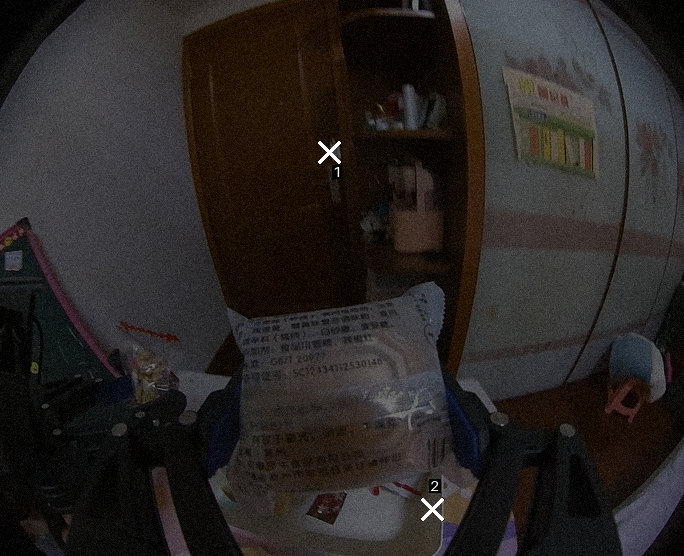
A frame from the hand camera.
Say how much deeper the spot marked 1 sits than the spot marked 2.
94.3 centimeters.

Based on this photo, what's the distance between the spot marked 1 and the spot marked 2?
134.5 centimeters.

